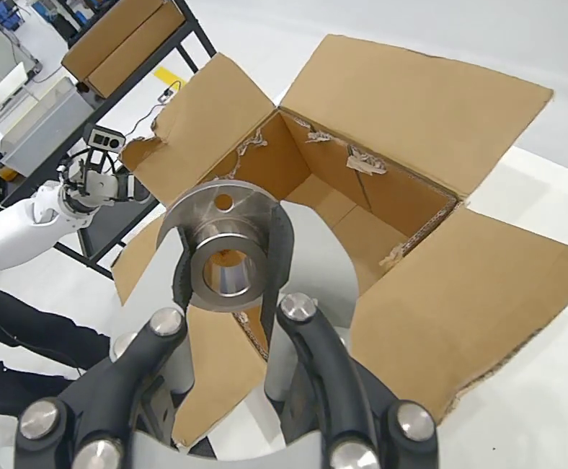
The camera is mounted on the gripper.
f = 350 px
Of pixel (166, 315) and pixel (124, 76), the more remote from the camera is pixel (124, 76).
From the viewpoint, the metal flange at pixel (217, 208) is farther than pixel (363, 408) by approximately 54 mm.
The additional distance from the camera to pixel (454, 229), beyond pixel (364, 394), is 244 mm.
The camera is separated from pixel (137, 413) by 69 mm.
